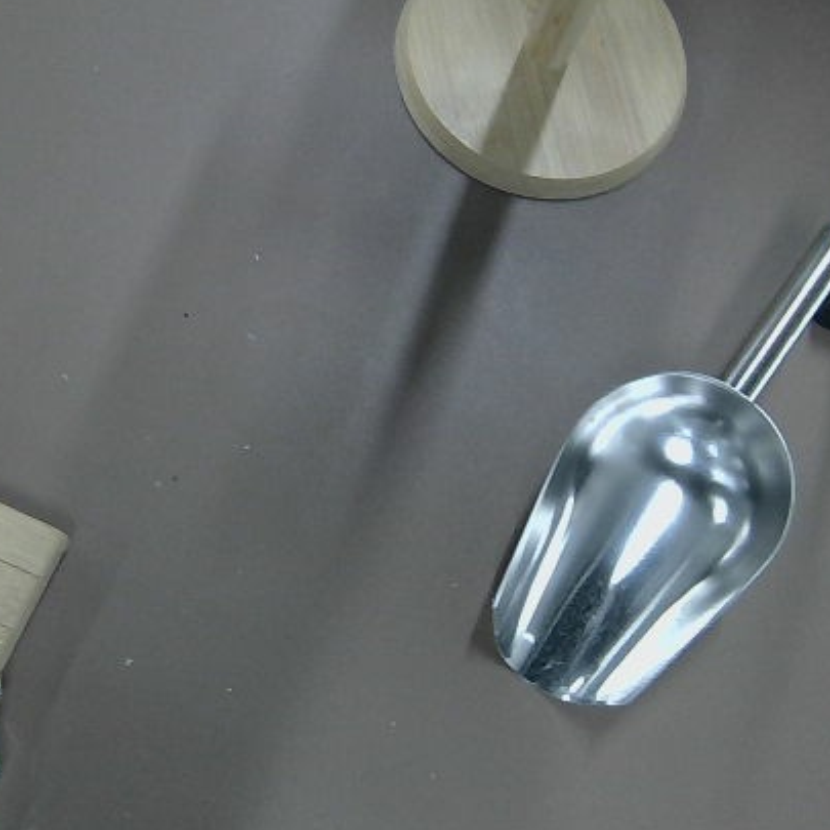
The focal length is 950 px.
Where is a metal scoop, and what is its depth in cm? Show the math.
Position in the image: (650, 546)
Edges: (621, 388), (779, 545)
Apparent size = sqrt((779 - 621)**2 + (545 - 388)**2) = 223 px
Physical size ~ 9.2 cm
Distance from the camera = focal length * physical size / apparent size = 950 * 9.2 / 223 = 39.2 cm
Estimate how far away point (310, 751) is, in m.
0.39
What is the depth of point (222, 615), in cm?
40.1
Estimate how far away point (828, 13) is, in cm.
51.2
